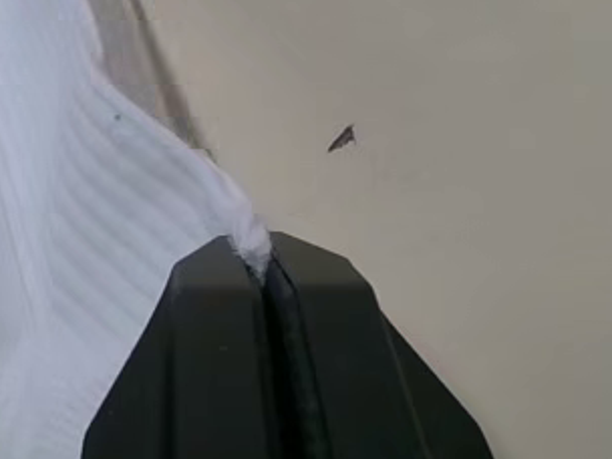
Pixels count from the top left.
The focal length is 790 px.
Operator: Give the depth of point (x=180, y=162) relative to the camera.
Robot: 0.109 m.
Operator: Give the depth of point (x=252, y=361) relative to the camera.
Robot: 0.068 m.
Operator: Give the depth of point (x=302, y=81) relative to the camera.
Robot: 0.166 m.
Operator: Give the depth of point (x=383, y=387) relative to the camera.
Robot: 0.068 m.
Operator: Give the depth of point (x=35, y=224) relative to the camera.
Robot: 0.138 m.
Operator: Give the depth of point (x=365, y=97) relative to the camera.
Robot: 0.161 m.
